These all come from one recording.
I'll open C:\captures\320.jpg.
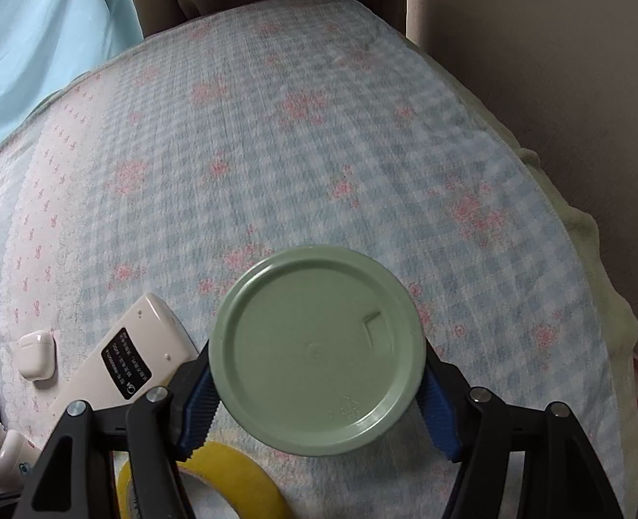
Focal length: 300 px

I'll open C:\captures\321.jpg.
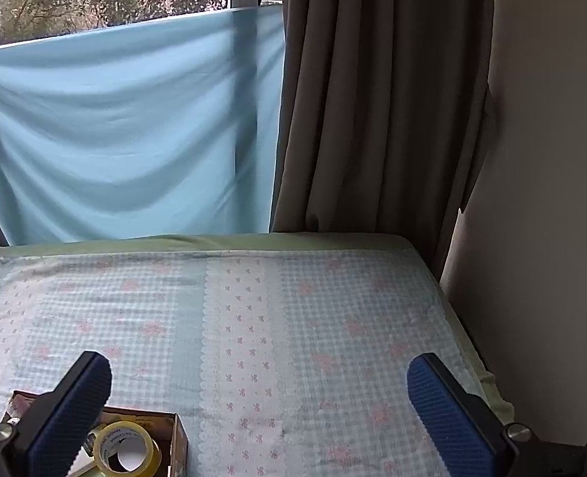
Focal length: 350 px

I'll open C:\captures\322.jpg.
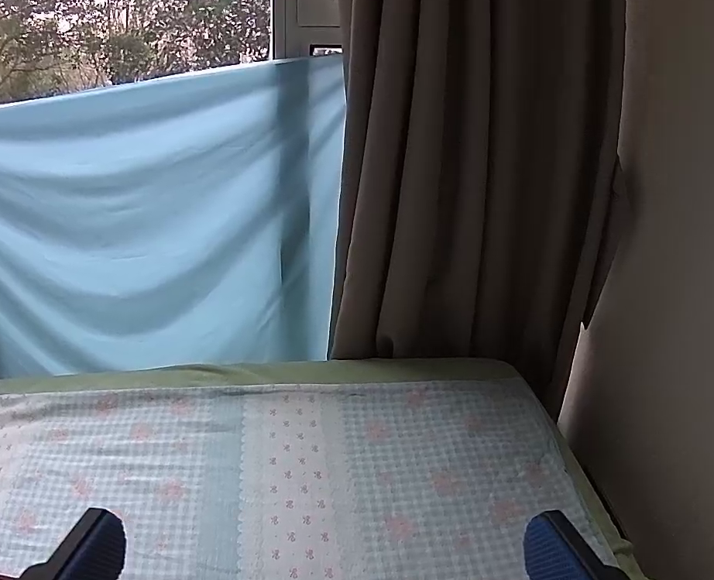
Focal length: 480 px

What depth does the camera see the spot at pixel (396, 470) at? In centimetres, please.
Around 73.1 centimetres
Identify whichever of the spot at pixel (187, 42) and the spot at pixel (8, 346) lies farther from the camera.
The spot at pixel (8, 346)
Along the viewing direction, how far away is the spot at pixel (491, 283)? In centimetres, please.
Around 102.3 centimetres
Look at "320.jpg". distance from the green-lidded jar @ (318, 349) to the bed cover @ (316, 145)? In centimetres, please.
Around 17.2 centimetres
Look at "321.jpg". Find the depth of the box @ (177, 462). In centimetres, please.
Around 40.6 centimetres
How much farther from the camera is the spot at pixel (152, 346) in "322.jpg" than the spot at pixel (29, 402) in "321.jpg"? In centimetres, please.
73.1 centimetres
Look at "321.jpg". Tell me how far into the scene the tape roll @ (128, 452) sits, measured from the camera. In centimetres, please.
Around 42.2 centimetres
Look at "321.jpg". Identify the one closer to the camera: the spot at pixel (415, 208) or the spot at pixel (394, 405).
The spot at pixel (394, 405)
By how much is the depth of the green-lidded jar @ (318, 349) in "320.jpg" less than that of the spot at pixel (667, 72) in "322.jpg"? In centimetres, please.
57.8 centimetres
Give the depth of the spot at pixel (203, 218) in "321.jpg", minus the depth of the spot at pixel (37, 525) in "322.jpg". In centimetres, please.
64.0 centimetres
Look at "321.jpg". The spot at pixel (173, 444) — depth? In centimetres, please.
Around 41.3 centimetres
